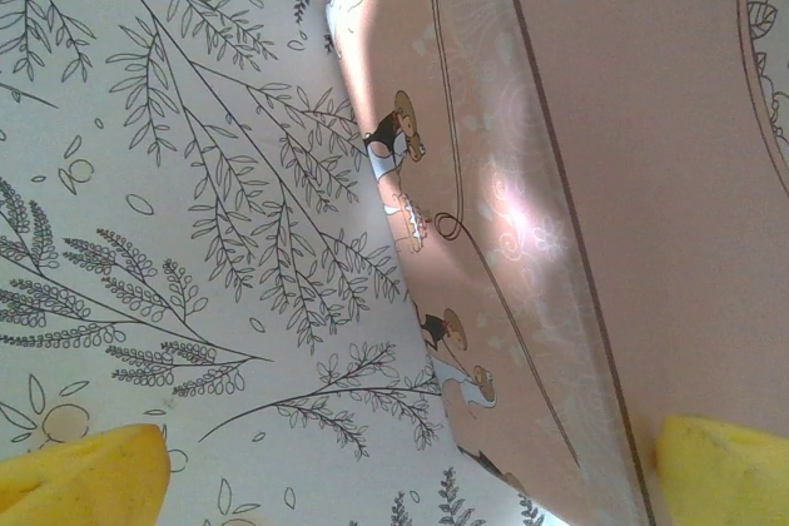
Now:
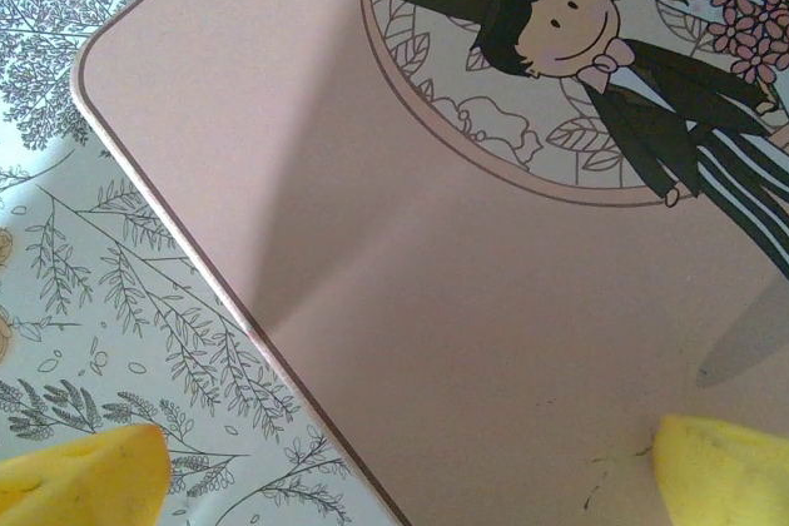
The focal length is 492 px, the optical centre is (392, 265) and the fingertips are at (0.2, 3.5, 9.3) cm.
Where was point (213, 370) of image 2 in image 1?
[253, 244]
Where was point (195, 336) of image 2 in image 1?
[241, 193]
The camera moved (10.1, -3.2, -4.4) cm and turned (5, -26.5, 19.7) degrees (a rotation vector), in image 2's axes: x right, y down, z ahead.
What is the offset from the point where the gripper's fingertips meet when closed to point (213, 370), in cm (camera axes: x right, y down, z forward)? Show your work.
Same point in image 1: (253, 244)
Lens distortion: small
Corrected for the turn = (253, 244) rotated by (-5, 26.5, -19.7) degrees = (489, 295)
Disparity in x = 489 − 213 = 276 px
Pixels from centre = 489 − 392 = 97 px
Depth = (focal length × move right − pixels from centre × move ahead) ÷ disparity = (492 × 10.1 − 97 × (-4.4)) ÷ 276 = (4969.2 − (-426.8)) ÷ 276 = 5396 ÷ 276 = 19.6 cm
Right of the camera = (x − centre x) × depth ÷ focal length = (213 − 392) × 19.6 ÷ 492 = -7.1 cm
Down from the camera = (y − centre y) × depth ÷ focal length = (370 − 265) × 19.6 ÷ 492 = 4.2 cm
From the fingertips = (right, down, depth) − fingertips = (-7.1, 4.2, 19.6) − (0.2, 3.5, 9.3) = (-7.3, 0.7, 10.3) cm
Would the fingertips close on that exact spot? no
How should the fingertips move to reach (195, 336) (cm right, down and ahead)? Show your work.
Same point in image 1: (241, 193)
Lens distortion: small
Corrected for the turn = (241, 193) rotated by (-5, 26.5, -19.7) degrees = (462, 252)
Disparity in x = 462 − 195 = 267 px
Pixels from centre = 462 − 392 = 70 px
Depth = (focal length × move right − pixels from centre × move ahead) ÷ disparity = (492 × 10.1 − 70 × (-4.4)) ÷ 267 = (4969.2 − (-308)) ÷ 267 = 5277.2 ÷ 267 = 19.8 cm
Right of the camera = (x − centre x) × depth ÷ focal length = (195 − 392) × 19.8 ÷ 492 = -7.9 cm
Down from the camera = (y − centre y) × depth ÷ focal length = (336 − 265) × 19.8 ÷ 492 = 2.9 cm
From the fingertips = (right, down, depth) − fingertips = (-7.9, 2.9, 19.8) − (0.2, 3.5, 9.3) = (-8.1, -0.6, 10.5) cm
Would the fingertips close on that exact spot? no
